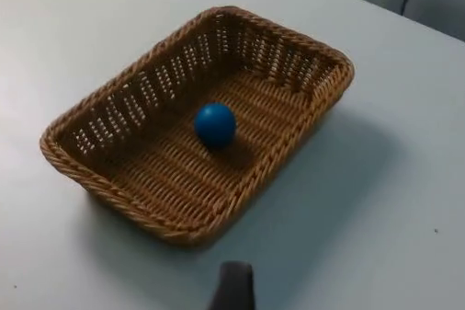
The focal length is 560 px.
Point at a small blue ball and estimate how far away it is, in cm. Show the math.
Pixel: (215, 123)
Edges: (215, 103), (215, 148)
Apparent size = 148 − 103 = 45 px
Physical size ≈ 4.6 cm
Depth = focal length × physical size / apparent size = 560 × 4.6 / 45 = 57.2 cm
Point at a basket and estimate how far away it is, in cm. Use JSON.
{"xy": [127, 143], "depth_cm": 58.7}
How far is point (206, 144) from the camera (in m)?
0.576
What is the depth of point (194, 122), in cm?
61.2
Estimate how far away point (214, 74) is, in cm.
66.7
